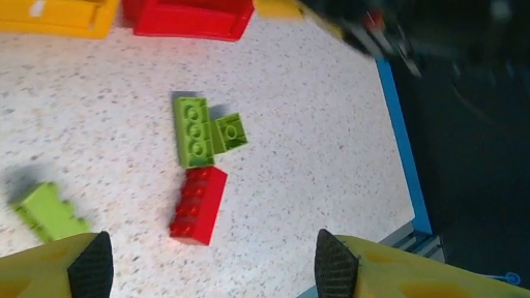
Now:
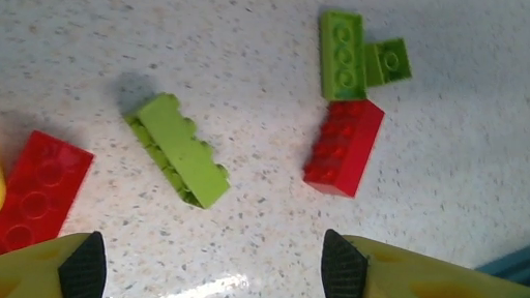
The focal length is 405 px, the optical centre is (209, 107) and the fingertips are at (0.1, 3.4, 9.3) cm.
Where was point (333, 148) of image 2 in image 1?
[190, 207]
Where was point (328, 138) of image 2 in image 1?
[186, 199]
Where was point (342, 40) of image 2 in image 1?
[191, 119]
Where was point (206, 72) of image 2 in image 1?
[80, 158]
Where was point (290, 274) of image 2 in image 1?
out of view
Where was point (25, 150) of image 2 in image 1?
out of view
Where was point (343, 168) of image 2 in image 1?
[198, 222]
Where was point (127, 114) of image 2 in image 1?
[12, 202]
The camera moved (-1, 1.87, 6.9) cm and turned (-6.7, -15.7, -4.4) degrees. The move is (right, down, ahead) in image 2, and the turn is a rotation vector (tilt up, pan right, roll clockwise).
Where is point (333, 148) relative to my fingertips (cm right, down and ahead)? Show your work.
Match in image 1: (190, 207)
Lens distortion: small
Corrected for the turn = (190, 207) rotated by (6.7, 15.7, 4.4) degrees = (296, 162)
Shift in x = 296 - 333 = -37 px
Pixels from centre = 296 - 209 = 87 px
Depth = (focal length * move right - pixels from centre * move ahead) / shift = (405 * (-1) - 87 * 6.9) / (-37) = (-405 - 600.3) / (-37) = -1005.3 / (-37) = 27.2 cm
Right of the camera = (x - centre x) * depth / focal length = (333 - 209) * 27.2 / 405 = 8.3 cm
Down from the camera = (y - centre y) * depth / focal length = (148 - 107) * 27.2 / 405 = 2.8 cm
Offset = (right, down, depth) - fingertips = (8.3, 2.8, 27.2) - (0.1, 3.4, 9.3) = (8.2, -0.6, 17.9) cm
Is that point where the fingertips would close? no
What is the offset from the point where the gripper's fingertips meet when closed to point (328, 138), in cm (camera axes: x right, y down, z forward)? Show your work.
Match in image 1: (186, 199)
Lens distortion: small
Corrected for the turn = (186, 199) rotated by (6.7, 15.7, 4.4) degrees = (293, 154)
Shift in x = 293 - 328 = -35 px
Pixels from centre = 293 - 209 = 84 px
Depth = (focal length * move right - pixels from centre * move ahead) / shift = (405 * (-1) - 84 * 6.9) / (-35) = (-405 - 579.6) / (-35) = -984.6 / (-35) = 28.1 cm
Right of the camera = (x - centre x) * depth / focal length = (328 - 209) * 28.1 / 405 = 8.3 cm
Down from the camera = (y - centre y) * depth / focal length = (138 - 107) * 28.1 / 405 = 2.2 cm
Offset = (right, down, depth) - fingertips = (8.3, 2.2, 28.1) - (0.1, 3.4, 9.3) = (8.2, -1.2, 18.8) cm
Is that point where the fingertips would close? no
